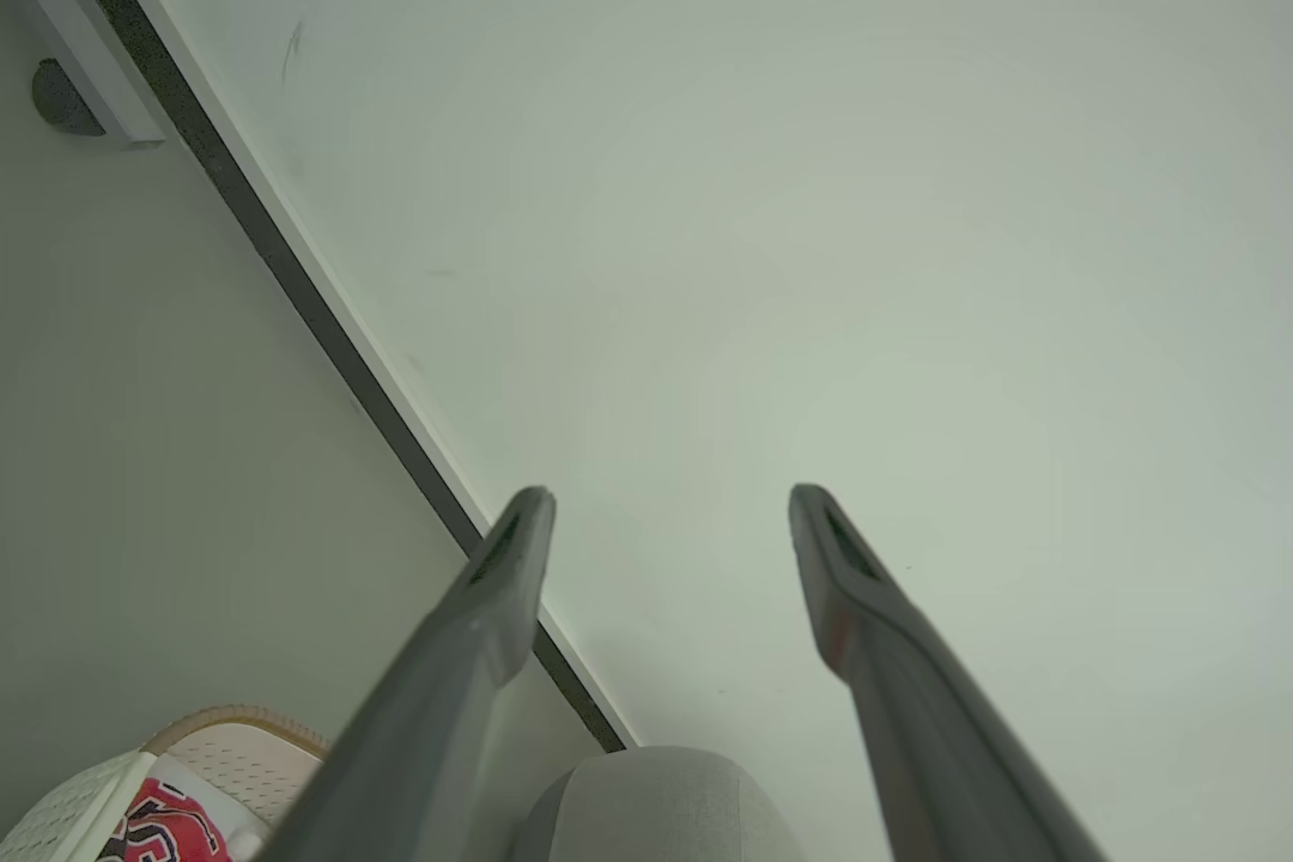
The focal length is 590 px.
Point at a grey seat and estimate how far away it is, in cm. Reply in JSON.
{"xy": [653, 803], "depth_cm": 67.7}
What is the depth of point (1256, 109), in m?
0.542
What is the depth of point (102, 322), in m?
0.492
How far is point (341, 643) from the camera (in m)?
0.625
